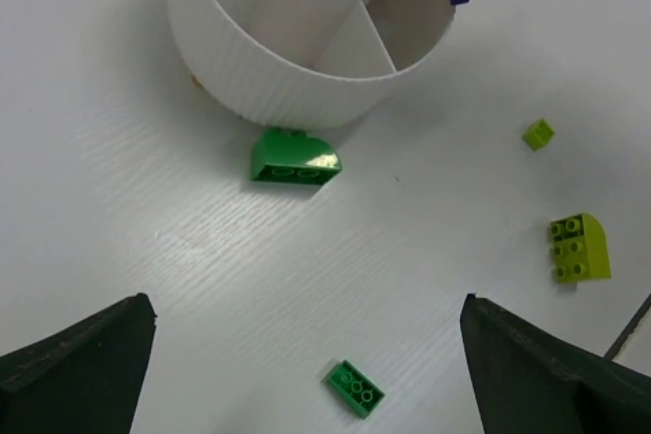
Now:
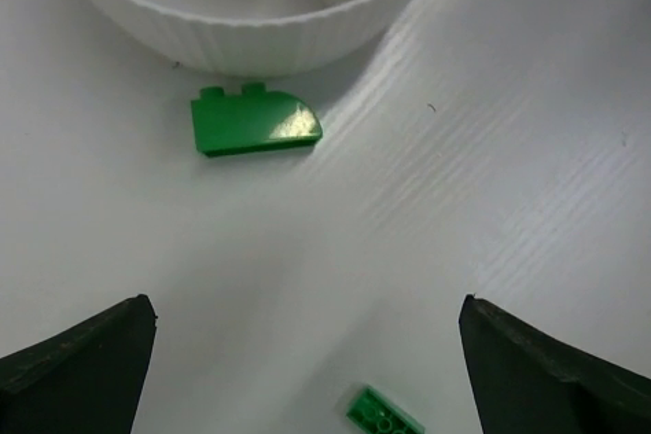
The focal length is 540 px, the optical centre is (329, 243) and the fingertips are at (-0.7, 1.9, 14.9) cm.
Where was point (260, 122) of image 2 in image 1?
[302, 154]
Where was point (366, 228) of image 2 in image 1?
[350, 248]
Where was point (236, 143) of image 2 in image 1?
[287, 164]
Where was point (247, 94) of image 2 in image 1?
[295, 135]
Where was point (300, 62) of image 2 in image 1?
[328, 117]
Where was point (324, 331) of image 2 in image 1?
[316, 316]
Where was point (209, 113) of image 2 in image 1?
[272, 143]
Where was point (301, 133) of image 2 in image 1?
[329, 166]
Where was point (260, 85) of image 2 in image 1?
[302, 132]
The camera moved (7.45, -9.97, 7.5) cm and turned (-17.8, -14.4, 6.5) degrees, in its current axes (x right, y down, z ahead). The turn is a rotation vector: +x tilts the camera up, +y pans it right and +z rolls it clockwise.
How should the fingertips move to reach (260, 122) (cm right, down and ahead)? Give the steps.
In image 1: (302, 154)
Lens distortion: small
Without the rotation = (302, 154) rotated by (17.8, 14.4, -6.5) degrees = (423, -42)
Parallax in y = -42 - 122 = -164 px
Pixels from centre = -42 - 243 = -285 px
Depth = (focal length · move down - pixels from centre · move ahead) / parallax = (540 · (-9.97) - (-285) · 7.5) / (-164) = (-5383.8 - (-2137.5)) / (-164) = -3246.3 / (-164) = 19.8 cm
Right of the camera = (x - centre x) · depth / focal length = (260 - 329) · 19.8 / 540 = -2.5 cm
Down from the camera = (y - centre y) · depth / focal length = (122 - 243) · 19.8 / 540 = -4.4 cm
Offset = (right, down, depth) - fingertips = (-2.5, -4.4, 19.8) - (-0.7, 1.9, 14.9) = (-1.8, -6.3, 4.9) cm
If I closed now, would that point be between the fingertips? no
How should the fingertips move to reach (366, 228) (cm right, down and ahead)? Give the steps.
In image 1: (350, 248)
Lens distortion: small
Without the rotation = (350, 248) rotated by (17.8, 14.4, -6.5) degrees = (486, 60)
Parallax in y = 60 - 228 = -168 px
Pixels from centre = 60 - 243 = -183 px
Depth = (focal length · move down - pixels from centre · move ahead) / parallax = (540 · (-9.97) - (-183) · 7.5) / (-168) = (-5383.8 - (-1372.5)) / (-168) = -4011.3 / (-168) = 23.9 cm
Right of the camera = (x - centre x) · depth / focal length = (366 - 329) · 23.9 / 540 = 1.6 cm
Down from the camera = (y - centre y) · depth / focal length = (228 - 243) · 23.9 / 540 = -0.7 cm
Offset = (right, down, depth) - fingertips = (1.6, -0.7, 23.9) - (-0.7, 1.9, 14.9) = (2.3, -2.6, 9.0) cm
If I closed now, would that point be between the fingertips? no
